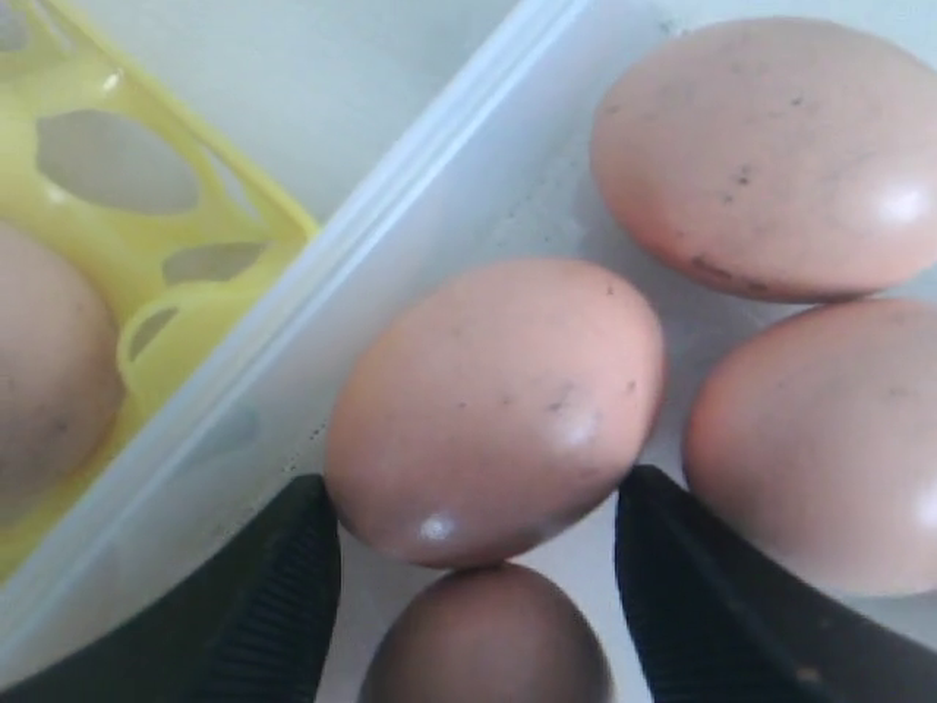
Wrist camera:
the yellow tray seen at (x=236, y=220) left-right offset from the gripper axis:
44 mm to the left
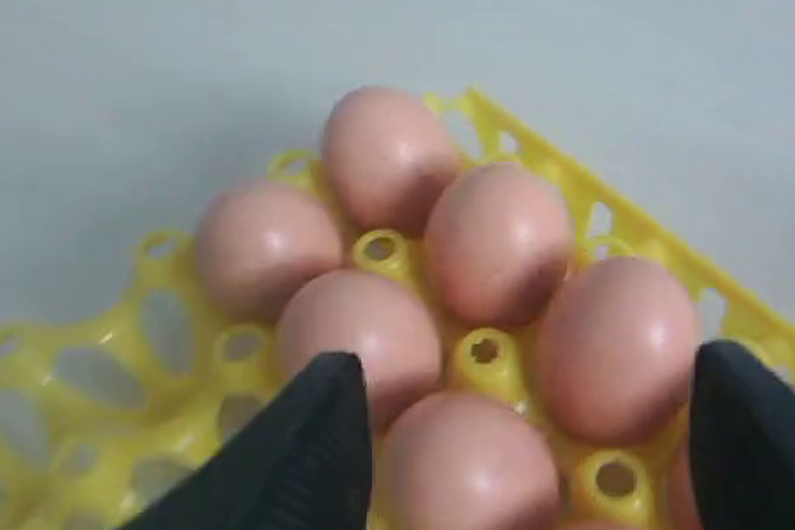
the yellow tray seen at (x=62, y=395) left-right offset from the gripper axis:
127 mm to the left
